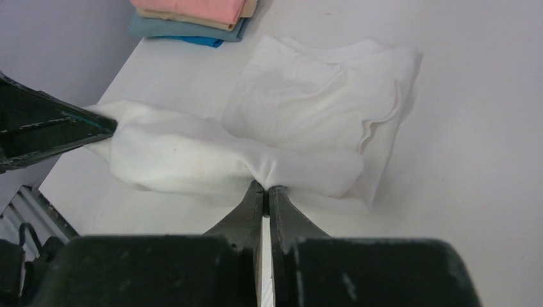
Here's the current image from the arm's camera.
The estimated depth of the surface at column 135, row 123 from the camera is 0.22 m.
The distance from the surface at column 135, row 123 to the surface at column 404, row 47 is 0.35 m.
Looking through the camera, the surface at column 161, row 228 is about 0.42 m away.
The segment joining the surface at column 239, row 43 and the surface at column 442, row 75 has a length of 0.34 m.
The z-distance from the camera to the surface at column 239, row 43 is 0.51 m.
The distance between the camera and the surface at column 287, row 109 comes out to 0.41 m.
Going straight from the surface at column 162, row 145 to the surface at column 287, row 109 covers 0.25 m.
